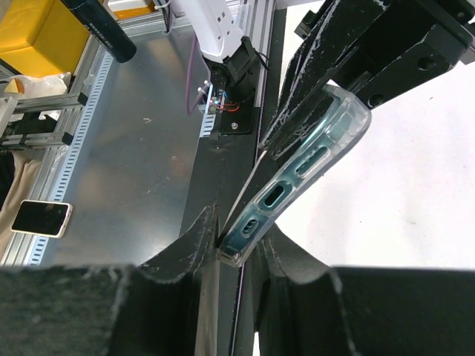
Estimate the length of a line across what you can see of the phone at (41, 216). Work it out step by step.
Real size ≈ 7.9 cm
Edges: (39, 234), (44, 201)
Size in pixels = √((44 - 39)² + (234 - 201)²) = 33 px
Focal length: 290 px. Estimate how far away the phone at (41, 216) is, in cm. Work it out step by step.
Distance = focal length · real size / size in pixels = 290 · 7.9 / 33 = 69.4 cm
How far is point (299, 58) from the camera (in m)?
0.212
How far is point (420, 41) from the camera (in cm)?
14.1
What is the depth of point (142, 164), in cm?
62.9
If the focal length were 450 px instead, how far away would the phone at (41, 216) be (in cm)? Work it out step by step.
Distance = focal length · real size / size in pixels = 450 · 7.9 / 33 = 107.7 cm
